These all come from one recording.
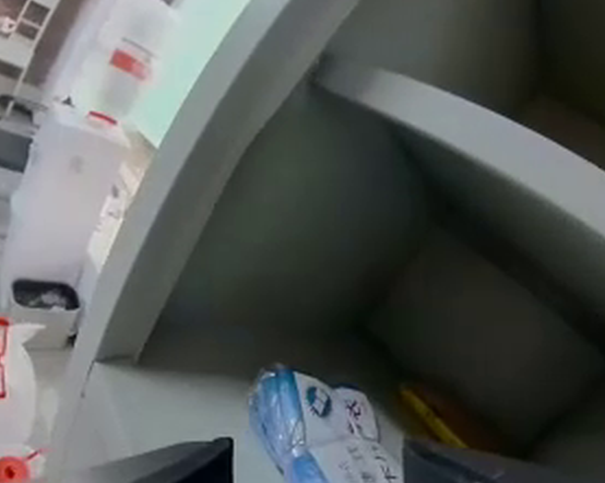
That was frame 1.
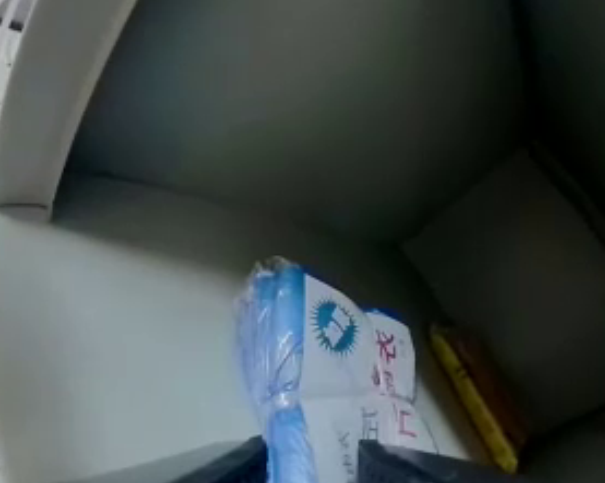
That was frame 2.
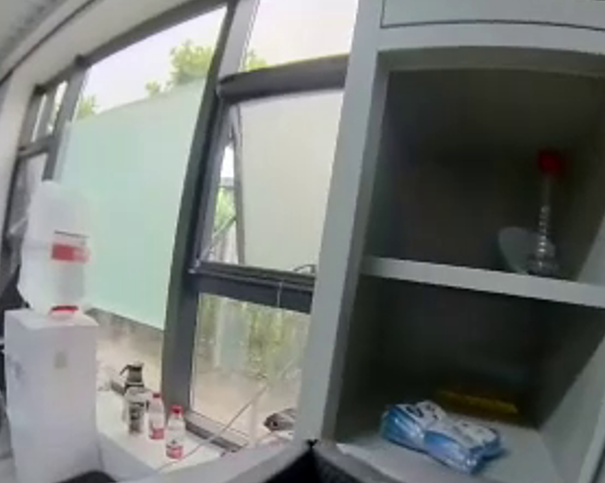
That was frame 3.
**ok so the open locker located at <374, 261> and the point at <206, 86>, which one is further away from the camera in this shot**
The point at <206, 86>

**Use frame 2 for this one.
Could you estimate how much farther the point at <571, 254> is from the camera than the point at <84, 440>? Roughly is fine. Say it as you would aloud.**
Twenty-two centimetres

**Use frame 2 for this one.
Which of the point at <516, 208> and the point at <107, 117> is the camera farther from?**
The point at <516, 208>

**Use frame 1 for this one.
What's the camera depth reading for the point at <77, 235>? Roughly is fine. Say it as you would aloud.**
One hundred twelve centimetres

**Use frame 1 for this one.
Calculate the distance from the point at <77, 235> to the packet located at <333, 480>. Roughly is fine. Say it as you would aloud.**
One hundred thirty-one centimetres

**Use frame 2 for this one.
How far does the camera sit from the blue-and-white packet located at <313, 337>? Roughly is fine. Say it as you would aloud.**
Twelve centimetres

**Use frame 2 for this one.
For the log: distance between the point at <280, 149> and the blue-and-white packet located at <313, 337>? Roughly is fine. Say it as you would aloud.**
Twelve centimetres

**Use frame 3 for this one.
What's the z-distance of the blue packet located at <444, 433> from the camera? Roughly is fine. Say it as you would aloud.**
Thirty centimetres

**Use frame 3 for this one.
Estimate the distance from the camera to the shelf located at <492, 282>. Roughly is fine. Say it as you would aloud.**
Twenty-nine centimetres

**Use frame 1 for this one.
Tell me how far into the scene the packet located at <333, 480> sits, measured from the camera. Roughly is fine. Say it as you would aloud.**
Fourteen centimetres

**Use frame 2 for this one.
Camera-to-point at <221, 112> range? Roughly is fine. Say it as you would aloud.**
Fifteen centimetres

